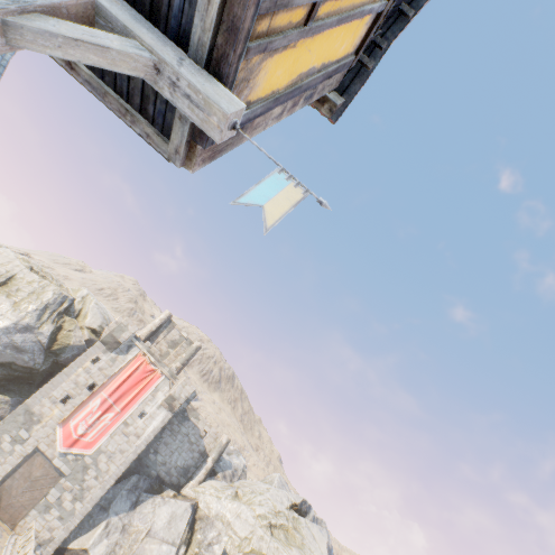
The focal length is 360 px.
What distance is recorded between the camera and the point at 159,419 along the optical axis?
1229 inches

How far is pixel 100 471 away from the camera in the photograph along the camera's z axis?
91.7 ft

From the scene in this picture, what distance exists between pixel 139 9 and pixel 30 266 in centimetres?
3926

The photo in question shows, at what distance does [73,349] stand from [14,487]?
1014 centimetres

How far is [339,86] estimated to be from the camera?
5.21 meters

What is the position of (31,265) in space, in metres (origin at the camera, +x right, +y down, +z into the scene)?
(-23.87, -1.31, 34.58)

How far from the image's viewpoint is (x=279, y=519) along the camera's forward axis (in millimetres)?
32855

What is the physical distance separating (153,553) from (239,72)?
34.1m

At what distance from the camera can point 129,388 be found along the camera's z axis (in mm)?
30628

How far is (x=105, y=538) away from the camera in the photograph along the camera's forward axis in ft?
88.2

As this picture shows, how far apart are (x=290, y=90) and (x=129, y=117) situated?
5.20ft

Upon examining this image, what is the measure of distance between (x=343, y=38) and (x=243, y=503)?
36.9 metres

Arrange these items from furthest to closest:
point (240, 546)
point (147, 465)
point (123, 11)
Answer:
point (147, 465)
point (240, 546)
point (123, 11)

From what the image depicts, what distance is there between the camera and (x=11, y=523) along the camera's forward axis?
24721 millimetres

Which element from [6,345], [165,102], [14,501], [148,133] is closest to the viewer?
[165,102]

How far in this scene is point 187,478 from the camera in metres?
33.6

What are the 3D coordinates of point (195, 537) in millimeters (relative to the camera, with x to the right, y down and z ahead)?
(-6585, 20669, 29743)

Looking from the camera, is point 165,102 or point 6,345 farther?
point 6,345

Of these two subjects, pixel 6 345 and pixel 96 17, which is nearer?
pixel 96 17

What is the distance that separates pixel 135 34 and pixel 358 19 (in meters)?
2.60

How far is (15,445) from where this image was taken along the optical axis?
2587cm

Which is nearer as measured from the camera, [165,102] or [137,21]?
[137,21]

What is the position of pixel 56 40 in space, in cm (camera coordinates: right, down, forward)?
(-134, -144, 209)
